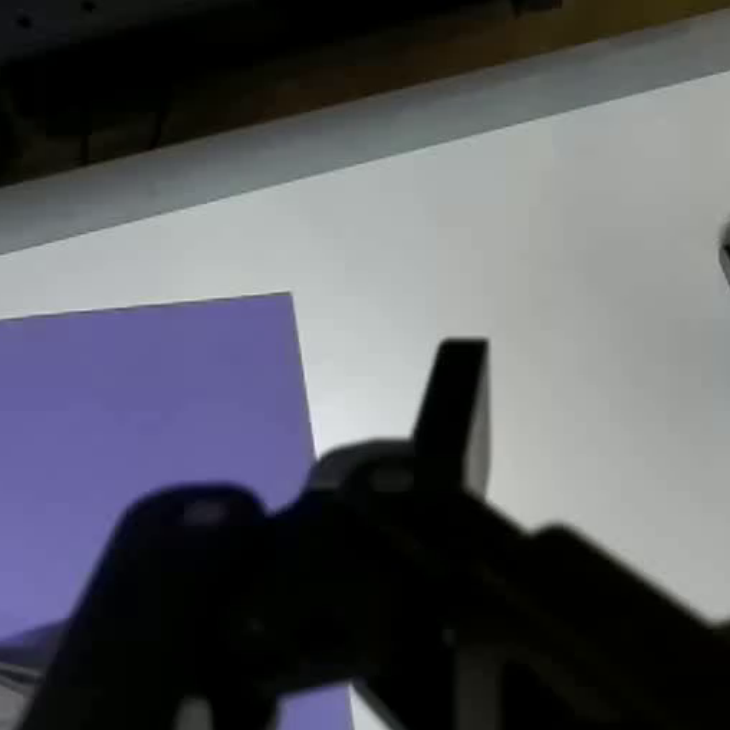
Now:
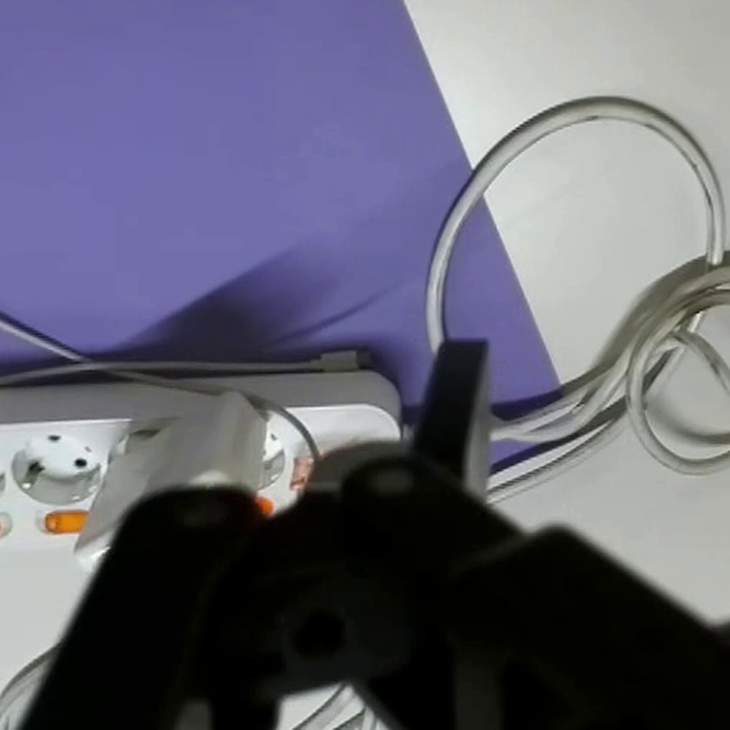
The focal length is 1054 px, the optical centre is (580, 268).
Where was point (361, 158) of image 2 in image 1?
hidden
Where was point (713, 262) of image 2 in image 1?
hidden
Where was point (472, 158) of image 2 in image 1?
hidden
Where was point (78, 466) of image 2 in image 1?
out of view
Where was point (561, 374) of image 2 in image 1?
out of view
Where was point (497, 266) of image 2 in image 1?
hidden
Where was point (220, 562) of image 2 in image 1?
on the gripper
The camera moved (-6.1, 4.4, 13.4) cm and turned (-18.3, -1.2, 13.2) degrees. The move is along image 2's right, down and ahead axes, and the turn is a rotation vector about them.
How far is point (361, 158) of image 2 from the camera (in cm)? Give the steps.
Match in image 1: hidden, so can't triangulate
Depth ≈ 50.0 cm
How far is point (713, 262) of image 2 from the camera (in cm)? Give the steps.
Match in image 1: hidden, so can't triangulate
Depth ≈ 55.1 cm
